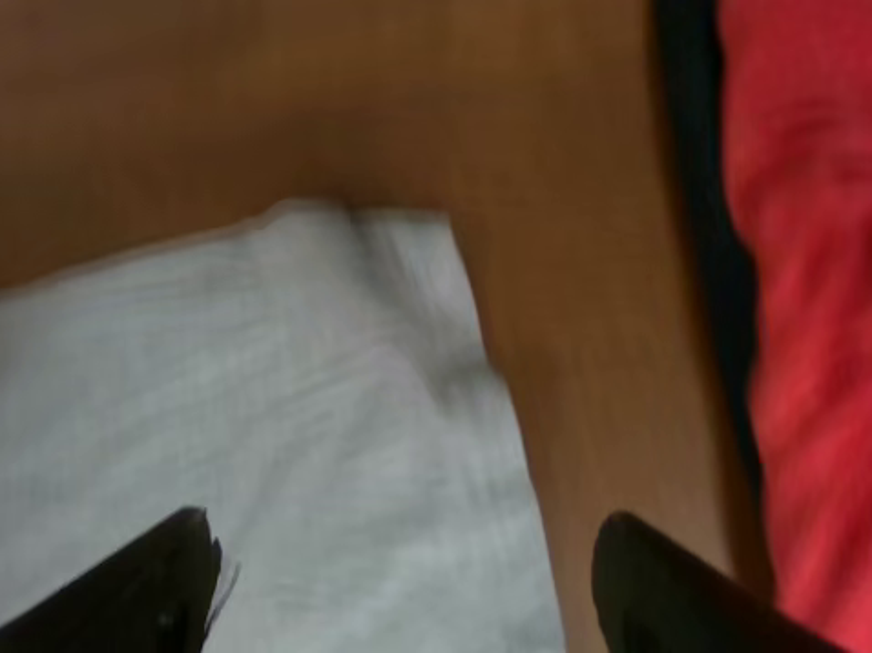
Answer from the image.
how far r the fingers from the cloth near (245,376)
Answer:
~173 millimeters
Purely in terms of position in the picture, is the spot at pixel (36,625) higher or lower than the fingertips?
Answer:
lower
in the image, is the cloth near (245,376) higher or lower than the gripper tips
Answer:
higher
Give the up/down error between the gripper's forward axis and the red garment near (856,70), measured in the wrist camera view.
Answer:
up 67 millimeters
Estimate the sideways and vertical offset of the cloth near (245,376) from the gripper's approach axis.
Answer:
left 69 millimeters; down 55 millimeters
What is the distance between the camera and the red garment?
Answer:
~195 millimeters
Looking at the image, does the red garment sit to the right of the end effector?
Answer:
yes
